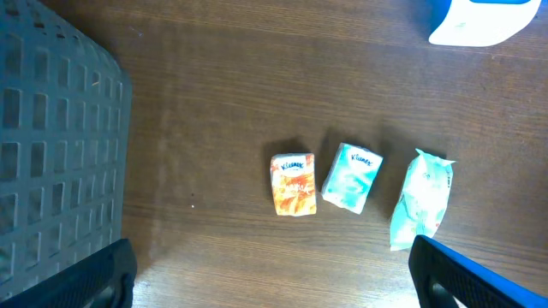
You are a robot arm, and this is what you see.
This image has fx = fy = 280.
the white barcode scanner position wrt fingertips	22.1 cm to the right; 7.0 cm up; 26.6 cm forward.
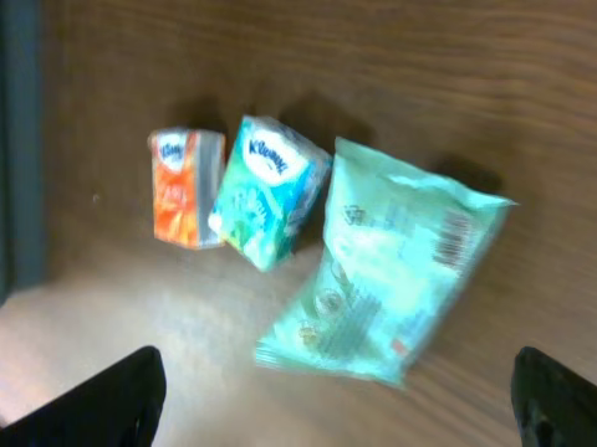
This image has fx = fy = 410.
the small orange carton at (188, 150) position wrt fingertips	9.1 cm to the left; 0.7 cm up; 17.6 cm forward.
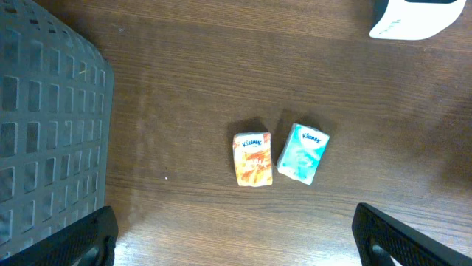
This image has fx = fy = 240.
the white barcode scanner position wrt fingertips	22.0 cm to the right; 7.0 cm up; 26.6 cm forward.
